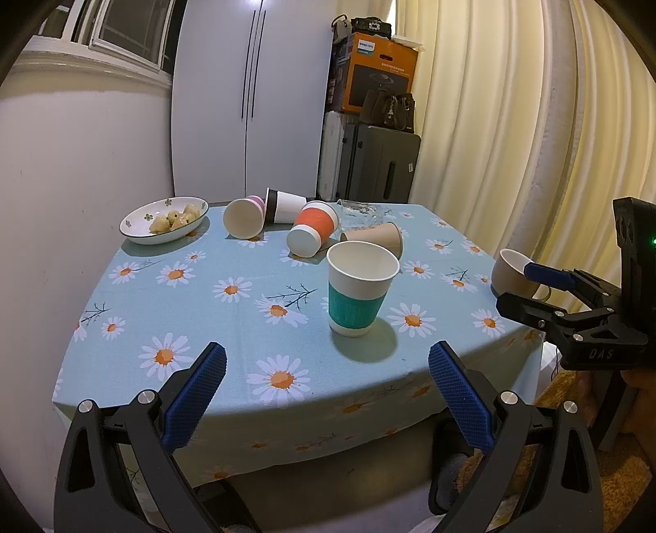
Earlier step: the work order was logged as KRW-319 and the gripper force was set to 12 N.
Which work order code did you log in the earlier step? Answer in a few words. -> Work order KRW-319
Looking at this photo, would you say the teal-banded paper cup at column 359, row 287 is nearer to the camera than the daisy tablecloth at column 184, row 311? Format: JSON -> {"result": true}
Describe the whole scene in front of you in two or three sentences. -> A table covered with a light blue, flower-patterned cloth holds several paper cups, some upright and some on their sides, along with a shallow dish of small pale items. Behind it are a tall light-coloured cabinet, stacked boxes and cases, and long cream curtains. Gripper jaws with blue pads reach in from the bottom of the view, and another robot arm or gripper is at the right.
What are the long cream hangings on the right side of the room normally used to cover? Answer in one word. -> Windows
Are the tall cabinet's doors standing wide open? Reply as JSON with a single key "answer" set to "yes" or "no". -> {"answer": "no"}
What's the distance to the spot at pixel column 232, row 281 from the camera position (inches)? Round it. Format: JSON -> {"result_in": 14}
